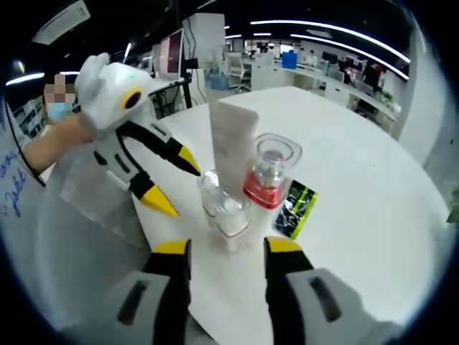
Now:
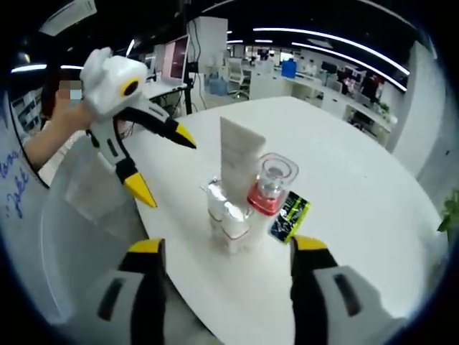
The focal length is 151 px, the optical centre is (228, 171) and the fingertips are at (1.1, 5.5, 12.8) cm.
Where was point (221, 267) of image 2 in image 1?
[221, 266]
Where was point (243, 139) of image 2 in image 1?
[234, 119]
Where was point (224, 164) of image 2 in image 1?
[216, 152]
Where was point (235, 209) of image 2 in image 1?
[231, 203]
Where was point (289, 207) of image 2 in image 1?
[295, 199]
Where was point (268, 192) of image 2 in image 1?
[267, 180]
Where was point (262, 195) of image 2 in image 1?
[260, 185]
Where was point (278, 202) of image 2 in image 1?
[280, 192]
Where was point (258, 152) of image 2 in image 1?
[252, 132]
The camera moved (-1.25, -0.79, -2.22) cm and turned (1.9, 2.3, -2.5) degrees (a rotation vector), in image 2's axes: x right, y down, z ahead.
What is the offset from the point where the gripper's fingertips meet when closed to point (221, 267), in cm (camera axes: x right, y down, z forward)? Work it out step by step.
Same point in image 1: (221, 266)
Lens distortion: noticeable, but triangulation still works here
Corrected for the turn = (221, 266) rotated by (-1.9, -2.3, 2.5) degrees = (210, 273)
Disparity in x = 210 - 221 = -11 px
Pixels from centre = 210 - 228 = -18 px
Depth = (focal length * move right - pixels from centre * move ahead) / disparity = (151 * (-1.25) - (-18) * (-2.22)) / (-11) = (-188.75 - 39.96) / (-11) = -228.71 / (-11) = 20.8 cm
Right of the camera ~ -1.2 cm
Down from the camera ~ 15.4 cm
From the fingertips = (right, down, depth) - fingertips = (-1.2, 15.4, 20.8) - (1.1, 5.5, 12.8) = (-2.3, 9.9, 8.0) cm
Would closing now pinch that exact spot? no
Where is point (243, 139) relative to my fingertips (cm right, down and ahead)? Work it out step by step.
Same point in image 1: (234, 119)
Lens distortion: too large to triangulate
Depth ~ 14.3 cm
Right of the camera = (x - centre x) * depth / focal length = (243 - 228) * 14.3 / 151 = 1.4 cm
Down from the camera = (y - centre y) * depth / focal length = (139 - 171) * 14.3 / 151 = -3.0 cm
From the fingertips = (right, down, depth) - fingertips = (1.4, -3.0, 14.3) - (1.1, 5.5, 12.8) = (0.3, -8.5, 1.5) cm
Would closing now pinch that exact spot? no
